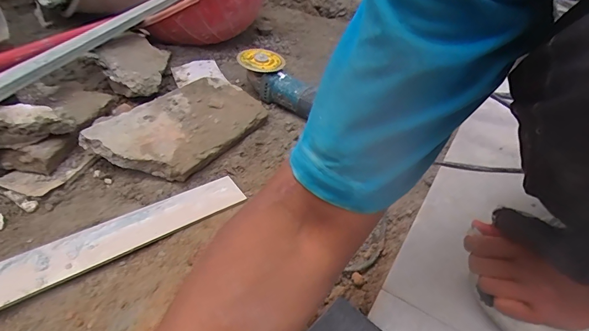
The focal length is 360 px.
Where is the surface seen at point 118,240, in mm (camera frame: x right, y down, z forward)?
(-217, 93, 446)

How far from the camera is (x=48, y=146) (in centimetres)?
51.0

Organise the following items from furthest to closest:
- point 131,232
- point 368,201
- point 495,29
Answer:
point 131,232 > point 368,201 > point 495,29

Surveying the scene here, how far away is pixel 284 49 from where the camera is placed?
1007 millimetres

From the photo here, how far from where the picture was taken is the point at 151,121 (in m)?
0.570

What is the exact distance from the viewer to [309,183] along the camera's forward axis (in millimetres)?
231

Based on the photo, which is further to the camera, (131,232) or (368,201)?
(131,232)

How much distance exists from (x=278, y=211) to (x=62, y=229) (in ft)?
1.234

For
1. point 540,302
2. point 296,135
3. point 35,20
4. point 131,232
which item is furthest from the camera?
point 35,20

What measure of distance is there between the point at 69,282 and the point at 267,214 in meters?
0.307

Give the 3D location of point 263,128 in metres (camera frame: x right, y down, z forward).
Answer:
(-0.058, -0.070, 0.680)

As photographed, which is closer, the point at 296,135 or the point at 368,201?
the point at 368,201

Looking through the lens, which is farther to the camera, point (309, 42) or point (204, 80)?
point (309, 42)

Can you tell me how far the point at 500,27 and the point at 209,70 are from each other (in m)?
0.745

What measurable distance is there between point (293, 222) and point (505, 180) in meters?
0.422

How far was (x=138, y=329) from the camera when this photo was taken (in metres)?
0.380

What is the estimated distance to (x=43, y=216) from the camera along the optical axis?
48.1 centimetres

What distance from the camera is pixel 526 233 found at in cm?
33.5

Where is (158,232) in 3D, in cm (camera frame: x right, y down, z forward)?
(-17.5, 8.7, 46.7)

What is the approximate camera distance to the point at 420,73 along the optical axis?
0.183 m

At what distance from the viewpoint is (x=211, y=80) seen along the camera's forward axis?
27.58 inches

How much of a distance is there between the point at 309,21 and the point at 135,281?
3.559ft

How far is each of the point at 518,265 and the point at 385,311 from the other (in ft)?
0.429
